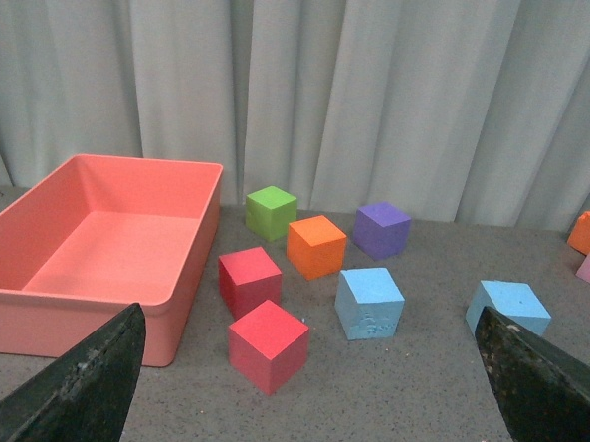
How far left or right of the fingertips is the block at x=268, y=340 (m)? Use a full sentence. The sideways correction needed to align the end effector with the block at x=268, y=340 is 0.013 metres to the left.
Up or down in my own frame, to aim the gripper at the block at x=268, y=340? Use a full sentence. In the end effector's frame, pointing straight at the block at x=268, y=340 requires the gripper to move down.
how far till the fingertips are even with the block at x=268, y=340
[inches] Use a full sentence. The gripper's remaining advance to be level with the block at x=268, y=340 is 8.3 inches.
